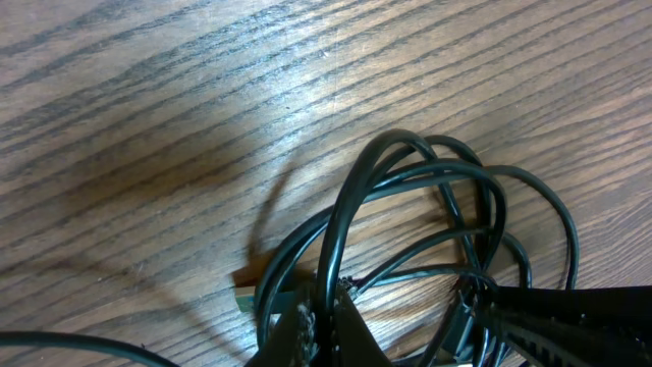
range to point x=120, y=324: 12.6 cm
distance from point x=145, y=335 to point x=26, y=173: 7.2 cm
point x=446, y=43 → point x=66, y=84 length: 15.0 cm
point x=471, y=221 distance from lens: 17.0 cm
